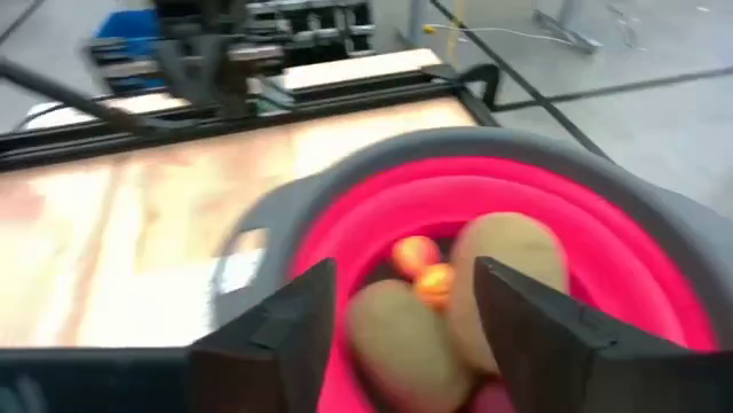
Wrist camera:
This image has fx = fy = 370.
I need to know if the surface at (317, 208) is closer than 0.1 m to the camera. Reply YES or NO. NO.
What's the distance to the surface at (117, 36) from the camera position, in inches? 82.7 in.
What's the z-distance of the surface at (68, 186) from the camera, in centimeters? 52.2 cm.
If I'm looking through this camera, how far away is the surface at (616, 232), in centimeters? 19.5 cm.
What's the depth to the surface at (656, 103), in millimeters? 2089 mm.
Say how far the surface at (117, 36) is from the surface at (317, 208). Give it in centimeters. 256.5 cm.
